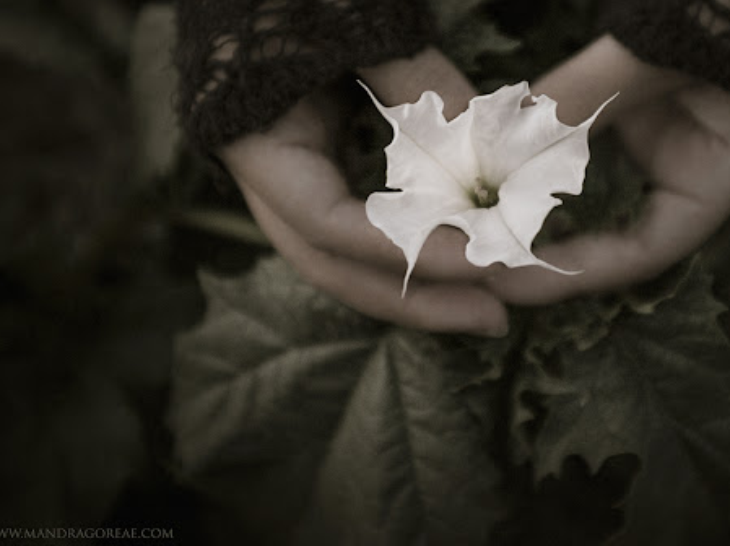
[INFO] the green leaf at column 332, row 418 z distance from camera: 46.3 cm.
